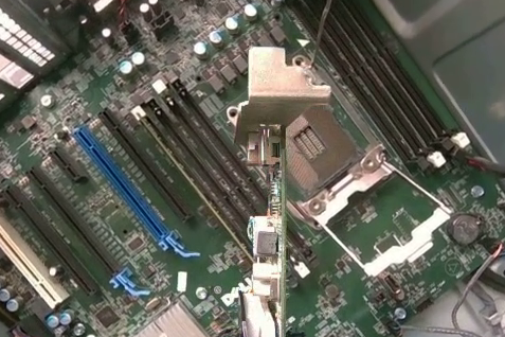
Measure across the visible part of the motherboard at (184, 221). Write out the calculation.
Real size ≈ 30.5 cm
Opposite edges: (46, 323), (410, 58)
Size in pixels = √((410 - 46)² + (323 - 58)²) = 450 px
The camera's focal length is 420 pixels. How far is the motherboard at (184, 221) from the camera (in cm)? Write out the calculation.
Distance = focal length · real size / size in pixels = 420 · 30.5 / 450 = 28.5 cm
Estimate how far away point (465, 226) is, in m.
0.288
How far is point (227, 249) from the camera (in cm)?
28.7
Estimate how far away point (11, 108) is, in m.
0.275
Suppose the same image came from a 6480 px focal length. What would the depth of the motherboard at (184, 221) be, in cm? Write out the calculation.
Distance = focal length · real size / size in pixels = 6480 · 30.5 / 450 = 439.2 cm
